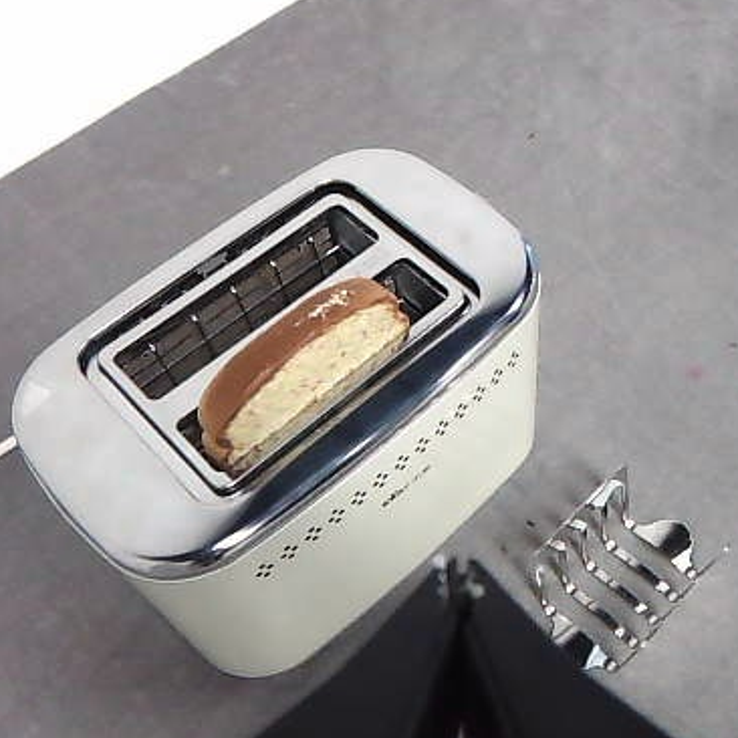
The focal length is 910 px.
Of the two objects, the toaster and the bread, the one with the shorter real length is the bread.
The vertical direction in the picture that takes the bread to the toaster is down.
